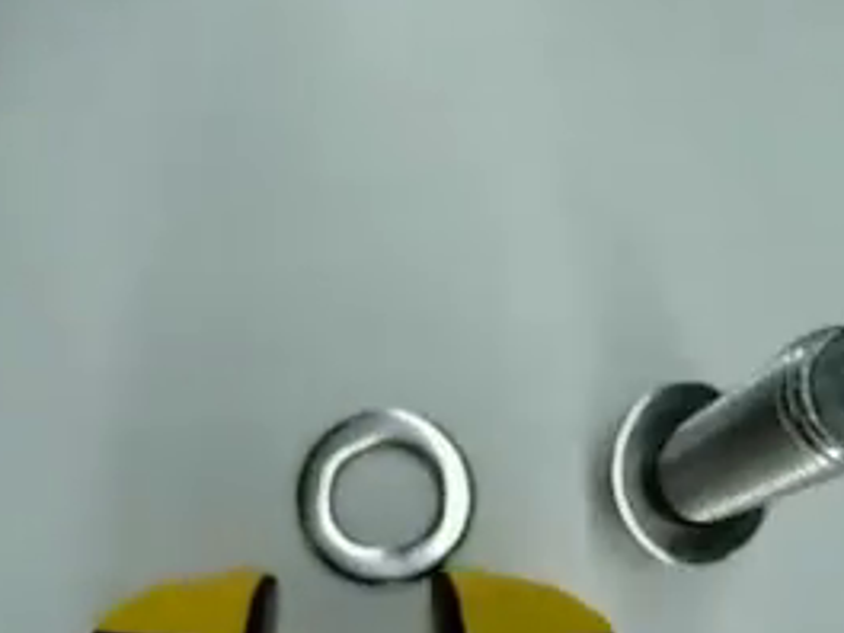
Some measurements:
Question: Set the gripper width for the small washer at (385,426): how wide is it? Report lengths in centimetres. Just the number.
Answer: 3.5

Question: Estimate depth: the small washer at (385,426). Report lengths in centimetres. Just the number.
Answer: 13.7

